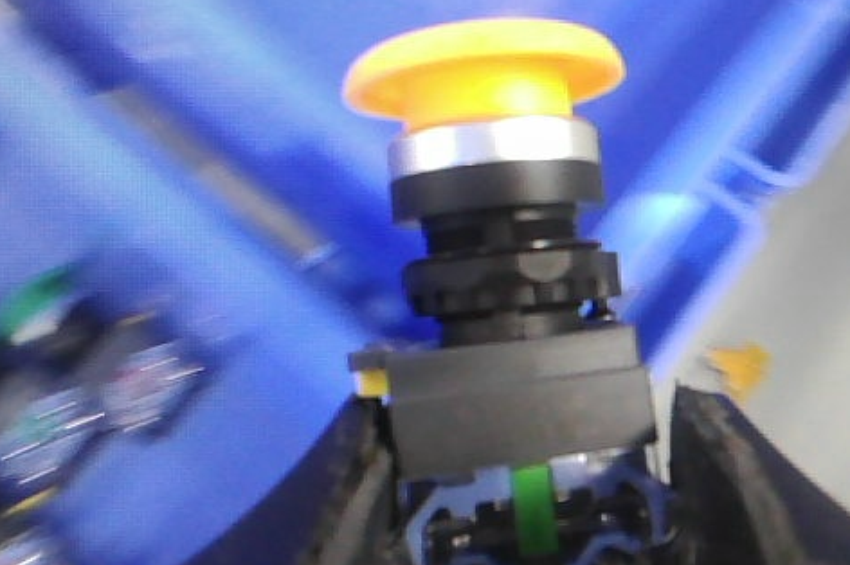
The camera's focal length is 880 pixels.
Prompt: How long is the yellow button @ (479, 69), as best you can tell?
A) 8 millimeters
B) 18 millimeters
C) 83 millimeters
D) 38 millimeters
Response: D) 38 millimeters

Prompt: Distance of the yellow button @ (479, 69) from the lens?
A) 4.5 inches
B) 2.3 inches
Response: A) 4.5 inches

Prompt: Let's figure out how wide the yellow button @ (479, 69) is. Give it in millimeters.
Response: 13 millimeters

